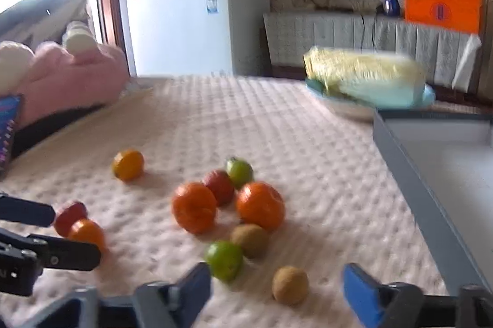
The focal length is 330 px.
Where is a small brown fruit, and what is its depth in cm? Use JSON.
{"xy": [290, 285], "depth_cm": 19.3}
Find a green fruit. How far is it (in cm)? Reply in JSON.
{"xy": [224, 260], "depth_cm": 21.0}
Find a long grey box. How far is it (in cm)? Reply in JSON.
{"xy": [419, 199], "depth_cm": 24.7}
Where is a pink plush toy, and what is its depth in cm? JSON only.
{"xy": [48, 79], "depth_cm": 43.8}
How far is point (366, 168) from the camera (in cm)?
33.8
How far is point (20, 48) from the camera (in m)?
0.444
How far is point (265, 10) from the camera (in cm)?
196.0
